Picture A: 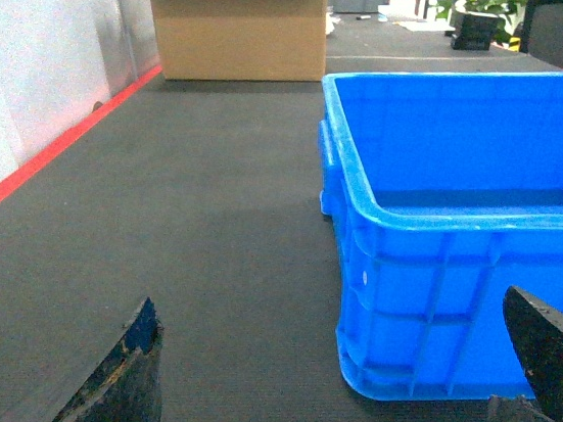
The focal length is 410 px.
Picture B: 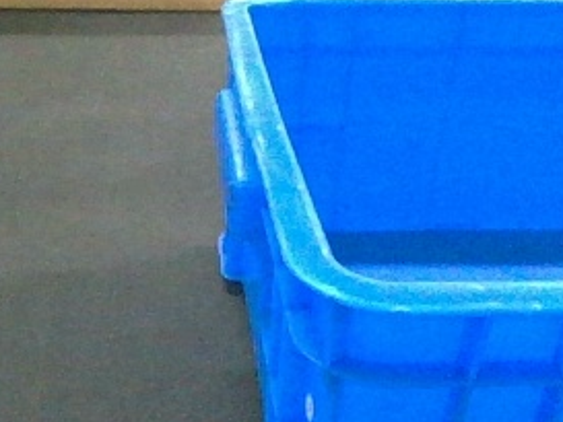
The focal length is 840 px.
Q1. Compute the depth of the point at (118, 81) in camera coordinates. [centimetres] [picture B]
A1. 90.8

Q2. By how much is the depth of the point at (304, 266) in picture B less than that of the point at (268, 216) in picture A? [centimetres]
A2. 31.0

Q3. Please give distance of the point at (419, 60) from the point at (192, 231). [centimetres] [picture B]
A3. 19.5

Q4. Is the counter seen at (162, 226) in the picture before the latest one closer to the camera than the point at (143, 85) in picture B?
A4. yep

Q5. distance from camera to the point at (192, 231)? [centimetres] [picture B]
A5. 60.5

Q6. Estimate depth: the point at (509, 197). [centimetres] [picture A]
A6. 54.8

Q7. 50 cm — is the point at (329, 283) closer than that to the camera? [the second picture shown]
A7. yep

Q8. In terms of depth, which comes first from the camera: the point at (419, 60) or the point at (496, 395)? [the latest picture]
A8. point at (496, 395)

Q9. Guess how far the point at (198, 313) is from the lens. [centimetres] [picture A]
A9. 39.8

